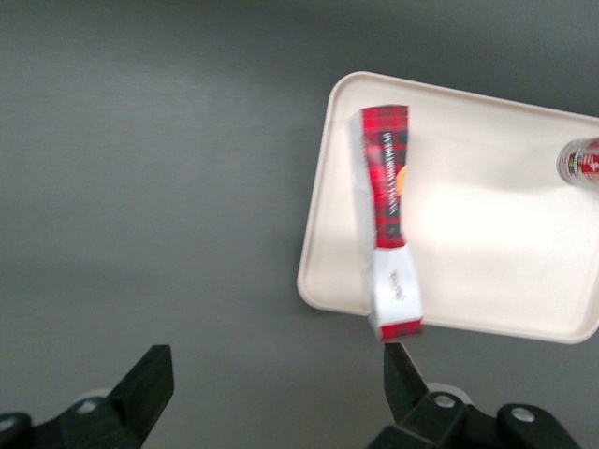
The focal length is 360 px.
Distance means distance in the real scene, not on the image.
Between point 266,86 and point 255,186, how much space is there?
108 mm

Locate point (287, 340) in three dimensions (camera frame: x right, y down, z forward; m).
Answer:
(-0.017, 0.133, 0.435)

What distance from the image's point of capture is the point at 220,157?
0.40m

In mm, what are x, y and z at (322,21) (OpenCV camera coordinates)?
(21, -220, 380)

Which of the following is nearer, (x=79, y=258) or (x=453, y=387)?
(x=79, y=258)

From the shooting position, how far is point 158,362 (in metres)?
0.13

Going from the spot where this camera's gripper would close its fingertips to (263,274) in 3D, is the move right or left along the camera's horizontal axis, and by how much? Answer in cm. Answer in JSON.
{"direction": "left", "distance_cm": 3.3}

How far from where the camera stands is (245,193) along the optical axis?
404 mm

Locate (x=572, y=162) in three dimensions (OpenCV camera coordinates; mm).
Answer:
(298, -74, 398)

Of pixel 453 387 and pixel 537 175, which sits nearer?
pixel 537 175

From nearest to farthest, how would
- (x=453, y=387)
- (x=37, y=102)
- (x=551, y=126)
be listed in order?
1. (x=37, y=102)
2. (x=551, y=126)
3. (x=453, y=387)

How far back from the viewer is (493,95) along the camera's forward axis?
15.84 inches

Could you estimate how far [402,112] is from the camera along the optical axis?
0.30 meters

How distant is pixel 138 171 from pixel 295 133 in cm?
17.6

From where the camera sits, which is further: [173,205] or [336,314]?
[336,314]

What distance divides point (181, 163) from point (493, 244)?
1.223 feet

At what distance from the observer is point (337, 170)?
406 millimetres

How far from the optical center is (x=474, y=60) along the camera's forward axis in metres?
0.40

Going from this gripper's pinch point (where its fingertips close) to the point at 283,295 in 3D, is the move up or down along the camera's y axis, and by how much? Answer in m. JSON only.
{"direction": "down", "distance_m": 0.025}

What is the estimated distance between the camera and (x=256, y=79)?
386 millimetres

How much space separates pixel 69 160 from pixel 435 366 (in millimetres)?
488

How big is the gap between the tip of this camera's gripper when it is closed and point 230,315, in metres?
0.28

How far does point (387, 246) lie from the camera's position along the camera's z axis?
1.055 ft

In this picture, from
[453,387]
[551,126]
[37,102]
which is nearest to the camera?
[37,102]

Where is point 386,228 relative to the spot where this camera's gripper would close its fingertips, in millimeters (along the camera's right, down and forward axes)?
(85, -53, 152)

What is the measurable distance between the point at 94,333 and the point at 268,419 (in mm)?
232

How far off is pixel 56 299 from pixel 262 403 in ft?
0.89
